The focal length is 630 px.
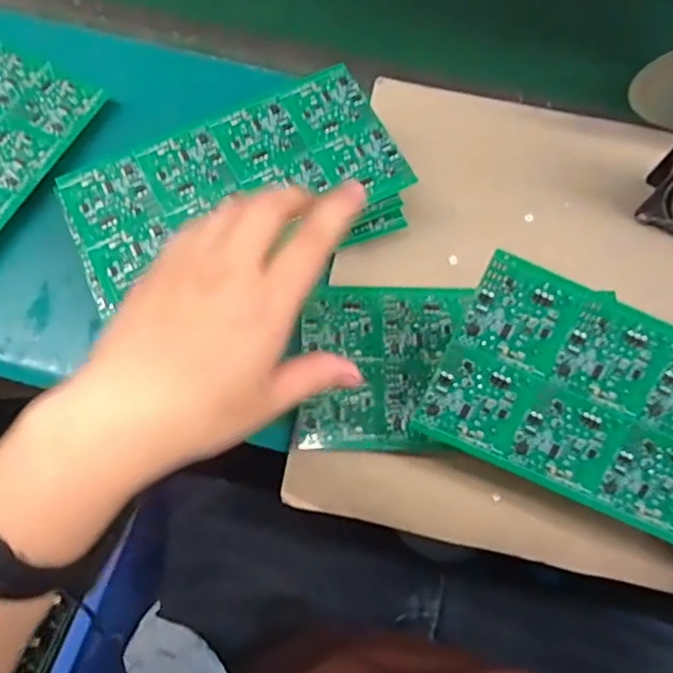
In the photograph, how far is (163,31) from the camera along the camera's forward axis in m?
0.532

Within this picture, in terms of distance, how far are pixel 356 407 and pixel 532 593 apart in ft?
0.901

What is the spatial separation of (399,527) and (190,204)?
0.258 metres

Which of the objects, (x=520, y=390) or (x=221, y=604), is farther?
(x=221, y=604)

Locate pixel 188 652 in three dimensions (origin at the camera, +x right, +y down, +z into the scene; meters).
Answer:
(-0.116, 0.246, 0.504)

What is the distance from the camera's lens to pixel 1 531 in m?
0.273

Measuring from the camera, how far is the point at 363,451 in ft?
1.379

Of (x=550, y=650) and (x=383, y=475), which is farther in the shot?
(x=550, y=650)

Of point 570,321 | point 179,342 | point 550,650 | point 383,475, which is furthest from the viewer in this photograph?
point 550,650

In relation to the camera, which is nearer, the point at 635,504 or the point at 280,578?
the point at 635,504

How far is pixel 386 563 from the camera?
1.805 ft

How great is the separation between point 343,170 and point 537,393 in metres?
0.197

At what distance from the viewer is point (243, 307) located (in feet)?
0.977

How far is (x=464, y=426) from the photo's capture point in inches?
14.61

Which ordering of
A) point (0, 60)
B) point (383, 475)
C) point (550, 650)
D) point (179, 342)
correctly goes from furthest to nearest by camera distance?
point (550, 650), point (0, 60), point (383, 475), point (179, 342)

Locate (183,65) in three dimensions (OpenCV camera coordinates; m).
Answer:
(-0.127, -0.225, 0.512)

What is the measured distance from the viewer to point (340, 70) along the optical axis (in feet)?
1.505

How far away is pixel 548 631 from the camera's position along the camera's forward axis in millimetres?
551

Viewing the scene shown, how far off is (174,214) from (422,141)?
0.682 ft

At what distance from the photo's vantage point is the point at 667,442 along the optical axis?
1.197 ft

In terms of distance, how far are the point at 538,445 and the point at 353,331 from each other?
0.458 ft

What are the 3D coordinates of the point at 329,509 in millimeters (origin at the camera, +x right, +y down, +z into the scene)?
(-5, 116, 433)

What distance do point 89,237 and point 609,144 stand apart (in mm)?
395
